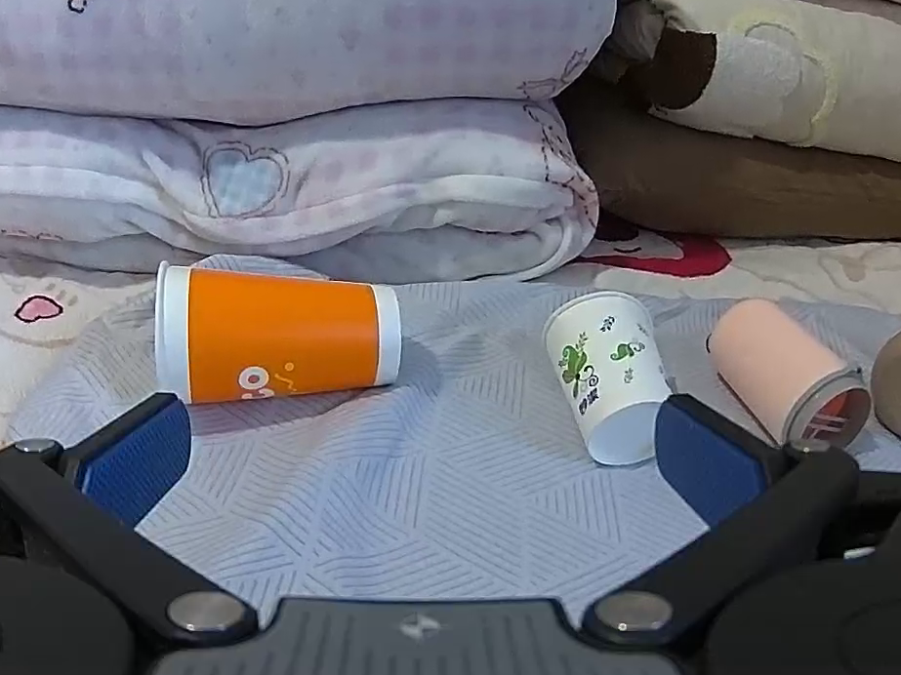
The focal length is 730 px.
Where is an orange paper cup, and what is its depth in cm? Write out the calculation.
Position in the image: (235, 335)
Edge pixels: (155, 330), (399, 356)
Apparent span = sqrt((399 - 155)**2 + (356 - 330)**2) = 245 px
Physical span ~ 13.8 cm
Depth = focal length * physical span / apparent span = 730 * 13.8 / 245 = 41.1 cm
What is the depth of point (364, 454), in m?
0.371
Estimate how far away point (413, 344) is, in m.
0.473
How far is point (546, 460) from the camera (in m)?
0.384
